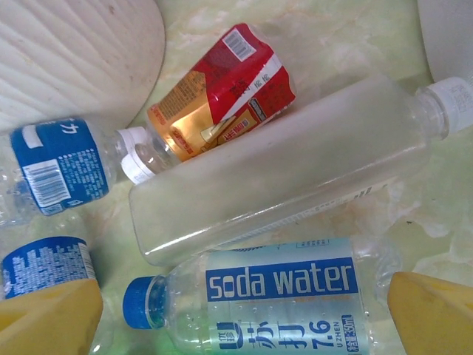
Suppose something hits the blue-labelled bottle near (x=60, y=166) on the side next to the frosted bottle near (x=362, y=138). Does the blue-labelled bottle near (x=60, y=166) move right or left in the image?
Answer: Left.
If the frosted bottle near (x=362, y=138) and the blue-labelled bottle near (x=60, y=166) were accidentally swapped, on which side of the blue-labelled bottle near (x=60, y=166) would the frosted bottle near (x=362, y=138) then be, left or right?
Answer: Left.
If you had to point to where the blue cap near (x=143, y=299) isn't, would you point right or left of centre?
Answer: Right.
If pixels are streamed from the bottom row upward, does the frosted bottle near (x=362, y=138) arrive before the blue cap near (x=143, y=299)?
Answer: No.
